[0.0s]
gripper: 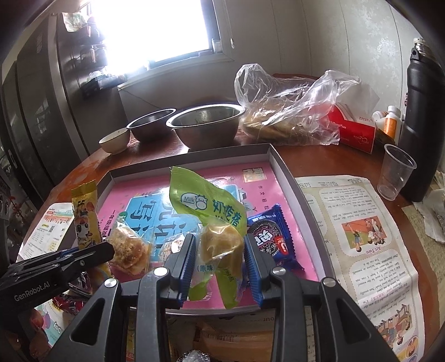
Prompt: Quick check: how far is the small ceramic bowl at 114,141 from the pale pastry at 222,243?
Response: 476 millimeters

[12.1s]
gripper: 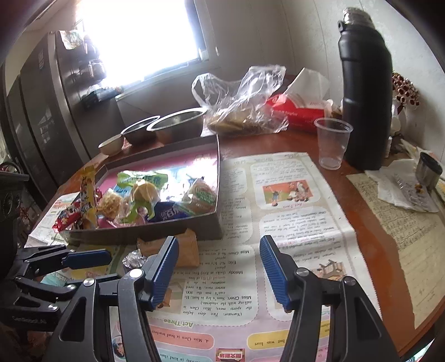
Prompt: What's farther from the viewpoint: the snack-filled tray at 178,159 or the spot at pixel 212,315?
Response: The snack-filled tray at 178,159

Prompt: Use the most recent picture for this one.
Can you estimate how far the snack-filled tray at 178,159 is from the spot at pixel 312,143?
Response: 292 millimeters

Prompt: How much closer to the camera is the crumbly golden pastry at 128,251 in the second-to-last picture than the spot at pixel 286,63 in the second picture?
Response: 872 millimeters

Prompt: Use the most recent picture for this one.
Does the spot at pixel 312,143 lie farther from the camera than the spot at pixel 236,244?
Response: Yes

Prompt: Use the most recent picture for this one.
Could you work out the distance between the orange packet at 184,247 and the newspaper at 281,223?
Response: 109 millimeters

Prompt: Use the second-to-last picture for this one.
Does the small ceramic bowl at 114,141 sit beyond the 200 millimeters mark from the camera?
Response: Yes

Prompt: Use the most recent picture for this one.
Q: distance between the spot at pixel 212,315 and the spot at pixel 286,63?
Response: 1575 millimeters

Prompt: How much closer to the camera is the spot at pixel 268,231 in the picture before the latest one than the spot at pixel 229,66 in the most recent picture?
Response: 904 millimeters

